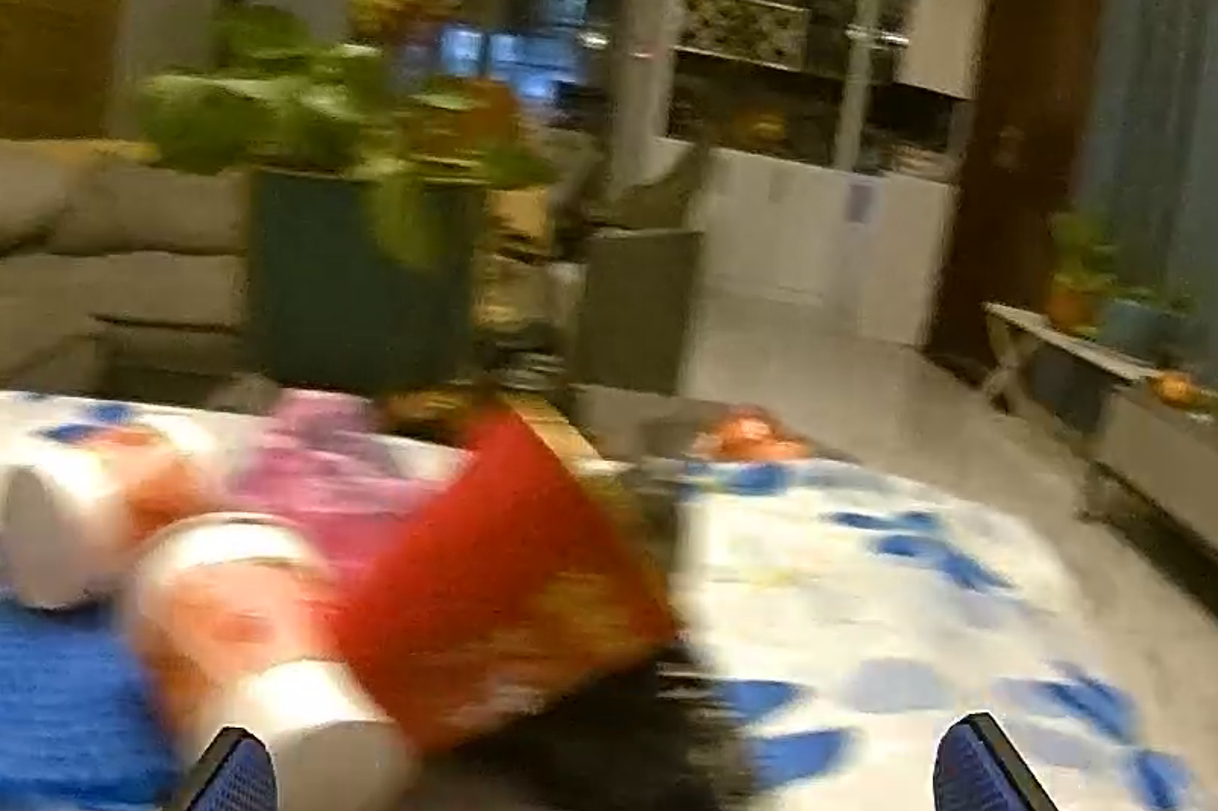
Which side of centre, right or left, is the only one the potted plant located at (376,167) is absent from?
Answer: Right
Would the camera flash's light be weaker by the time it reached the potted plant than at the red paper cup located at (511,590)?
Answer: Yes
Does `assert z(the red paper cup) <= z(the potted plant)` pass, with z the distance along the camera's optical axis?
Answer: Yes
